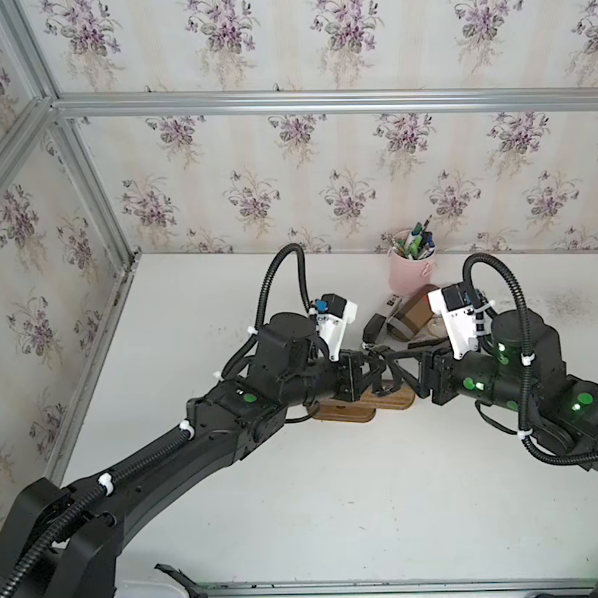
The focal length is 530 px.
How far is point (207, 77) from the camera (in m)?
0.945
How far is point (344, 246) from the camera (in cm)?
123.3
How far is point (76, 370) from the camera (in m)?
1.061
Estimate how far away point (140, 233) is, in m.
1.197
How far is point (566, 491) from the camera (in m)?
0.878
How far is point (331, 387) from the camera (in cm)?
70.0
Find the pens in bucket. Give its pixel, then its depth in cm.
(419, 243), 106.9 cm
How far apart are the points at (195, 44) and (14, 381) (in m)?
0.644
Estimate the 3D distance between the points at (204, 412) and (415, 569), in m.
0.442
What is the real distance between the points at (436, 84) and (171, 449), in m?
0.789
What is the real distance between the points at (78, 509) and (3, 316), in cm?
57.6
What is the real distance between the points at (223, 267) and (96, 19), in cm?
54.0
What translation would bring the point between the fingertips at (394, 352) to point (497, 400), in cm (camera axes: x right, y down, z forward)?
11.3, 4.5, -11.2
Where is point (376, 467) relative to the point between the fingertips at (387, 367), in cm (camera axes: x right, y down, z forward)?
-1.3, 18.5, 11.3
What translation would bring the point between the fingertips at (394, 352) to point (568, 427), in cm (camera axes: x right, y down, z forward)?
16.4, 5.8, -19.4
